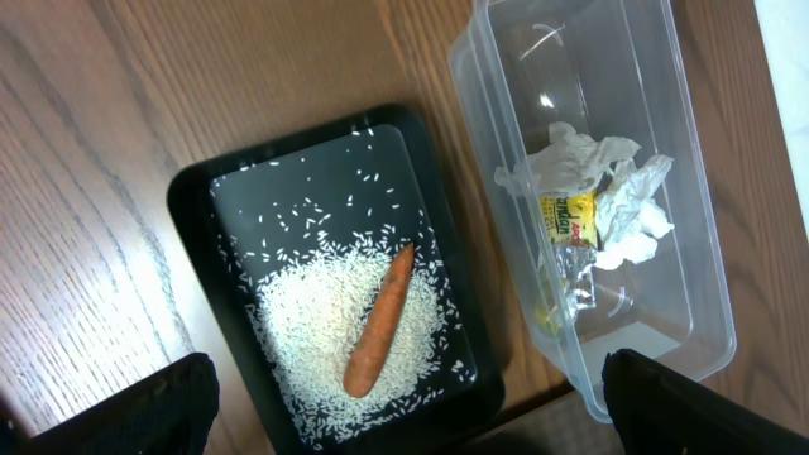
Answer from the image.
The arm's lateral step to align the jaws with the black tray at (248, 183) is 12.4 cm to the left.
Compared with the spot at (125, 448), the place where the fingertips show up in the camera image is higher.
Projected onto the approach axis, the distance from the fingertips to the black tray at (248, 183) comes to 23.1 cm.
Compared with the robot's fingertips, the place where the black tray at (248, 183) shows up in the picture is higher.
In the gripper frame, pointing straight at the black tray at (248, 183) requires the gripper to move down.
